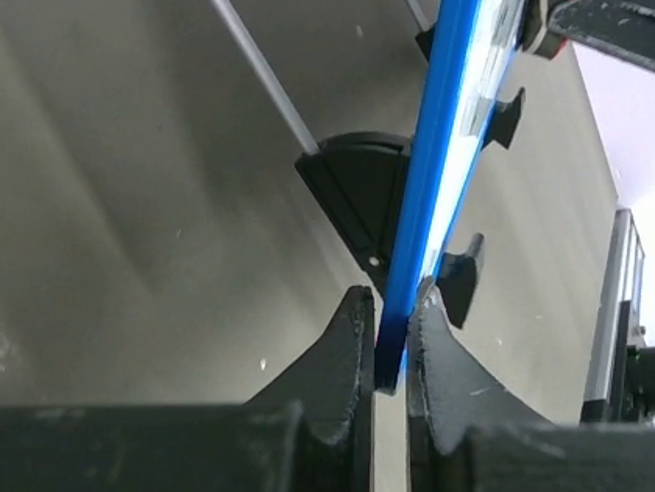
the point at [52, 147] depth (from camera): 14.0 cm
camera depth of the point at [147, 453]: 3.9 cm
the point at [387, 8] range from camera: 29.1 cm
proximity winner the point at [588, 288] vs the point at [287, 131]: the point at [287, 131]
